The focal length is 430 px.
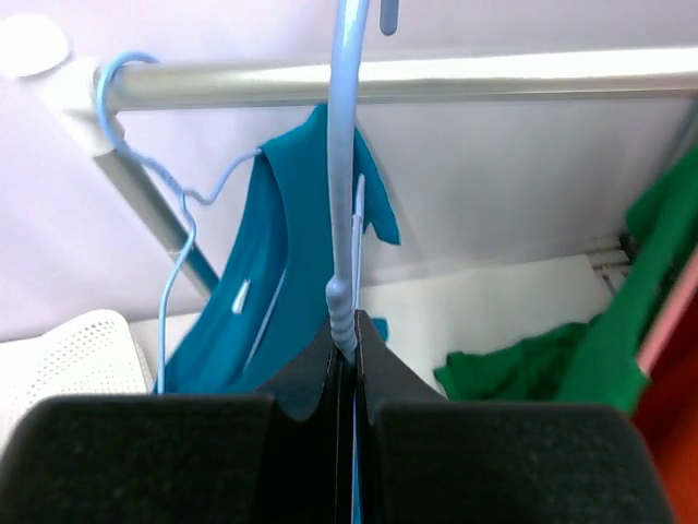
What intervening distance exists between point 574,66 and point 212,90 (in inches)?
5.67

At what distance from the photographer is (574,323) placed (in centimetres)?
58.9

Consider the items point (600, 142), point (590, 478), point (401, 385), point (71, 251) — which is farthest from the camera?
point (71, 251)

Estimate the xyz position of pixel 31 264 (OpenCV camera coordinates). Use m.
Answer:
(-0.480, 0.000, 0.627)

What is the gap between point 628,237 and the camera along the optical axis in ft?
2.20

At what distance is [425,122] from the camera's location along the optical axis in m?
0.48

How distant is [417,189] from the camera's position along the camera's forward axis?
0.57m

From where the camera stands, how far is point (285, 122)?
46.5 centimetres

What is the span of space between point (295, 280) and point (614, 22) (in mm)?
392

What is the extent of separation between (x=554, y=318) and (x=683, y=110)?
0.30 metres

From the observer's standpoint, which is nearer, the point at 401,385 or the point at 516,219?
the point at 401,385

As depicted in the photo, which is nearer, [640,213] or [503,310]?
[640,213]

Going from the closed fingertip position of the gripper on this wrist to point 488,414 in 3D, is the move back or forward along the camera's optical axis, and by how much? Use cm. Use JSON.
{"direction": "back", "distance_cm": 11.6}

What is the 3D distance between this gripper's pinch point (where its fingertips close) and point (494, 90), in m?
0.10

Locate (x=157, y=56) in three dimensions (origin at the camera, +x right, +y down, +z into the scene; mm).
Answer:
(-185, -196, 397)

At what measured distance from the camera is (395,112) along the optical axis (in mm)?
470

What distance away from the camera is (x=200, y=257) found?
1.077ft

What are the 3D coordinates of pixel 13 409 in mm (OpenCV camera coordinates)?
(-524, 223, 649)

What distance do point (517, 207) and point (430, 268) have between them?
6.61 inches

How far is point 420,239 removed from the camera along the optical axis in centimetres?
65.3

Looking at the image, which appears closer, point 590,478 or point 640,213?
point 590,478

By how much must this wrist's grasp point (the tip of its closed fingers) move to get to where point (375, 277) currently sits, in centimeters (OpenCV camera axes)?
(3.8, 0.5, 56.7)

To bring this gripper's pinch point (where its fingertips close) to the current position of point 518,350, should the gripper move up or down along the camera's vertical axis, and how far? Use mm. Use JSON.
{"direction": "down", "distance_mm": 97}

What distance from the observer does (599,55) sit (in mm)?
156

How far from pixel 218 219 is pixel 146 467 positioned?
579 mm

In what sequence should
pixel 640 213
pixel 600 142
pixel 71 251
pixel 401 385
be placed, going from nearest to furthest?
pixel 401 385 < pixel 640 213 < pixel 600 142 < pixel 71 251

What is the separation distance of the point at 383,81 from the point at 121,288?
0.66 m
